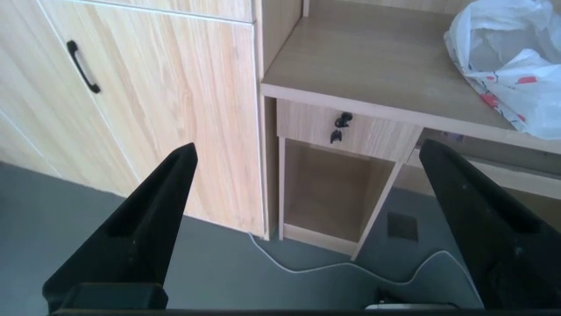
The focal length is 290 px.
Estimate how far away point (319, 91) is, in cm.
53.0
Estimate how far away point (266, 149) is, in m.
0.69
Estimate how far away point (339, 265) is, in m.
1.01
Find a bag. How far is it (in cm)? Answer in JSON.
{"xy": [503, 35], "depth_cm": 63.5}
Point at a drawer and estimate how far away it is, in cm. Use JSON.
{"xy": [382, 139], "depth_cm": 57.5}
